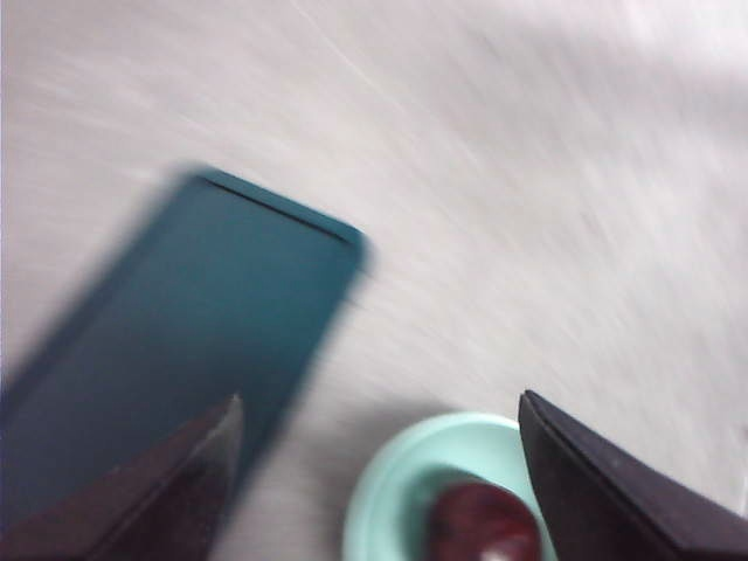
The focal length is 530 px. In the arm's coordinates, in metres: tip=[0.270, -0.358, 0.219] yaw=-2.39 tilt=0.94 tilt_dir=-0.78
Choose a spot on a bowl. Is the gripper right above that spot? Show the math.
Bowl: at (386, 492)
Where the gripper would land: (405, 531)
Offset right in the picture ~ -0.010 m
Offset up in the picture ~ 0.016 m
Picture right, in the arm's axes = (cos(yaw), sin(yaw)) = (cos(-2.39), sin(-2.39)) = (-0.731, -0.683)
Picture up, in the arm's axes = (-sin(yaw), cos(yaw)) = (0.683, -0.731)
Move = offset right * picture right + offset up * picture up = -0.010 * (-0.731, -0.683) + 0.016 * (0.683, -0.731) = (0.018, -0.005) m
Target = tip + move = (0.270, -0.358) + (0.018, -0.005) = (0.288, -0.363) m
Length of the move = sqrt(0.018**2 + (-0.005)**2) = 0.019 m
Lined up (within 0.02 m)? 0.019 < 0.02, so yes
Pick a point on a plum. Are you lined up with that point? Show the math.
Plum: at (482, 524)
Where the gripper would land: (405, 531)
Offset right in the picture ~ 0.036 m
Offset up in the picture ~ -0.002 m
Picture right, in the arm's axes = (cos(yaw), sin(yaw)) = (cos(-2.39), sin(-2.39)) = (-0.731, -0.683)
Picture up, in the arm's axes = (-sin(yaw), cos(yaw)) = (0.683, -0.731)
Move = offset right * picture right + offset up * picture up = 0.036 * (-0.731, -0.683) + (-0.002) * (0.683, -0.731) = (-0.028, -0.023) m
Target = tip + move = (0.270, -0.358) + (-0.028, -0.023) = (0.242, -0.381) m
Length of the move = sqrt((-0.028)**2 + (-0.023)**2) = 0.036 m
Lined up (within 0.02 m)? 0.036 >= 0.02, so no
